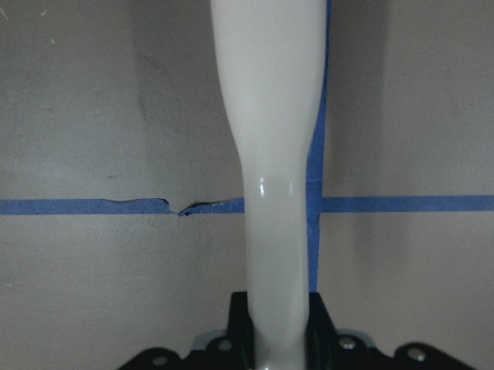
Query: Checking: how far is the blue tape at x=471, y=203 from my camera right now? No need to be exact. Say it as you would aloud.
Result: Two hundred four millimetres
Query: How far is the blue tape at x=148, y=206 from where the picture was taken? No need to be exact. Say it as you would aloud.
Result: Two hundred twelve millimetres
